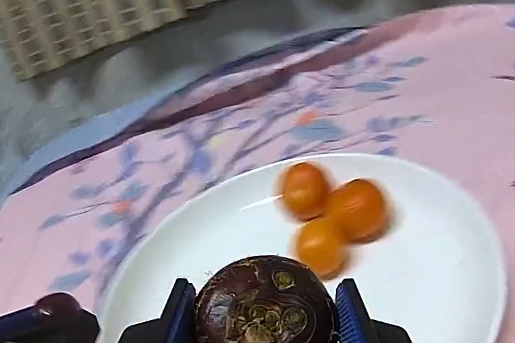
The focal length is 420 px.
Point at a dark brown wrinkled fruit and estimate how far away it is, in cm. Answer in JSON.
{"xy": [265, 333], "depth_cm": 10.4}
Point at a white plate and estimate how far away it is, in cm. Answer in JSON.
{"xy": [434, 278], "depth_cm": 23.6}
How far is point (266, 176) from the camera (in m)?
0.348
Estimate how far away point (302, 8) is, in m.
1.031
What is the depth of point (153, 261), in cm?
31.1
